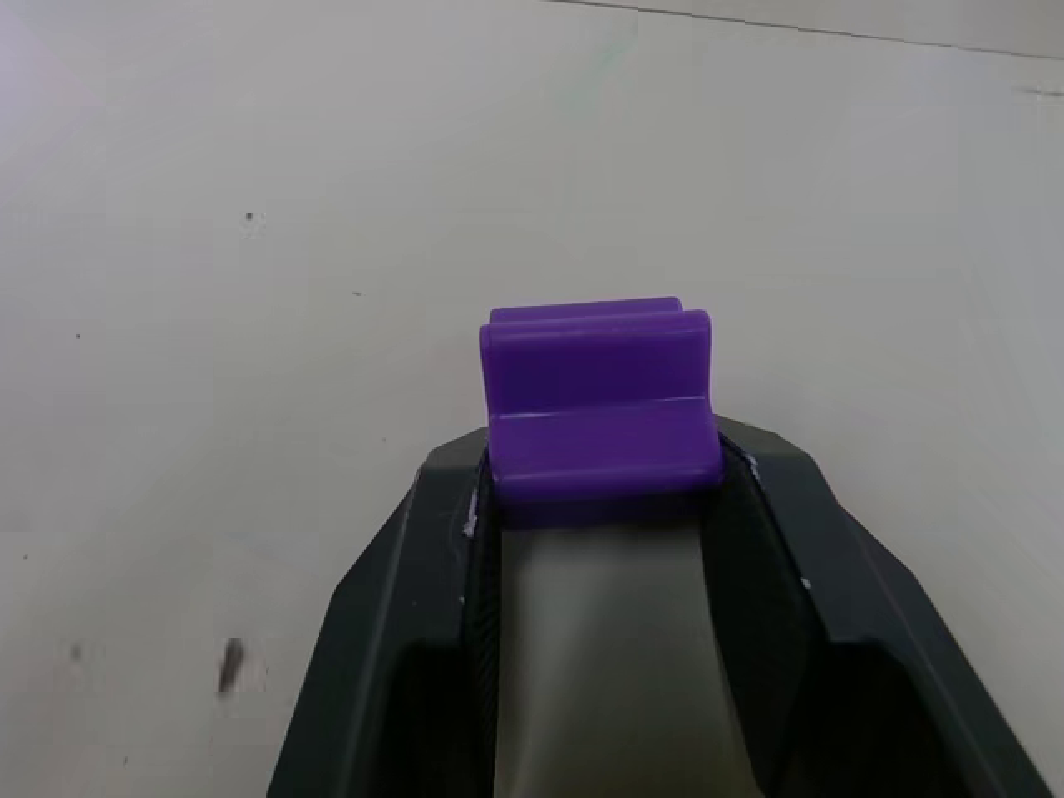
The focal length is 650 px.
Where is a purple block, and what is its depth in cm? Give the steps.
Position in the image: (600, 416)
Edge pixels: (490, 419), (708, 402)
Size in pixels = sqrt((708 - 490)^2 + (419 - 402)^2) = 219 px
Real size: about 2.9 cm
Distance = focal length * real size / size in pixels = 650 * 2.9 / 219 = 8.6 cm
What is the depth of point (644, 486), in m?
0.080
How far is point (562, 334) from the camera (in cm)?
8.2
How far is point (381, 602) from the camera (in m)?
0.062
